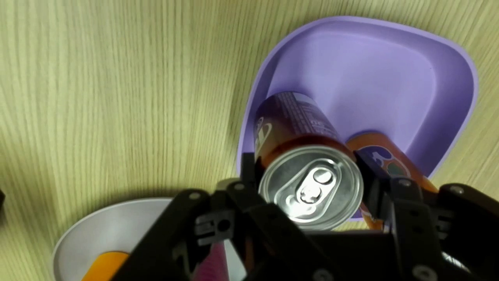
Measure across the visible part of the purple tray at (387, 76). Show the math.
Real size: about 17.9 cm
Edges: (250, 93), (476, 98)
Size in the image = sqrt((476 - 250)^2 + (98 - 93)^2) = 226 px
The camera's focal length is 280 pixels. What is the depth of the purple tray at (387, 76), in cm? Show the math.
Depth = focal length * real size / size in the image = 280 * 17.9 / 226 = 22.2 cm
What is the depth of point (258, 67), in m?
0.233
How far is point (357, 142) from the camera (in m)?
0.256
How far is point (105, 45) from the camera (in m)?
0.216
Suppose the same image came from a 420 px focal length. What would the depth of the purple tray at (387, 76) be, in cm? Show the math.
Depth = focal length * real size / size in the image = 420 * 17.9 / 226 = 33.3 cm
